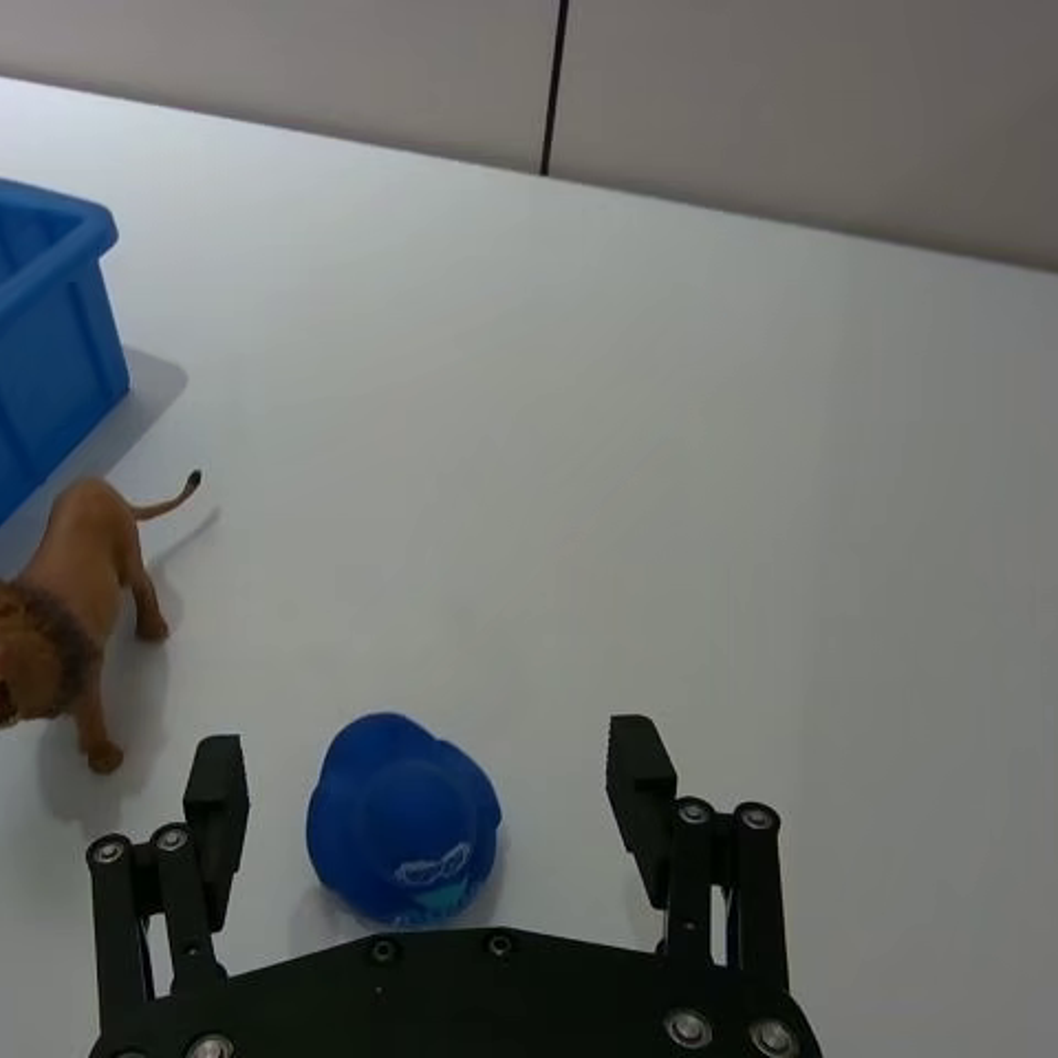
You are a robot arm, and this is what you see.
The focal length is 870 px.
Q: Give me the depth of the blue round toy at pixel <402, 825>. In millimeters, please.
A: 190 millimeters.
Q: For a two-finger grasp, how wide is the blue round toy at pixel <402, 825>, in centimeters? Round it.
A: 5 centimeters.
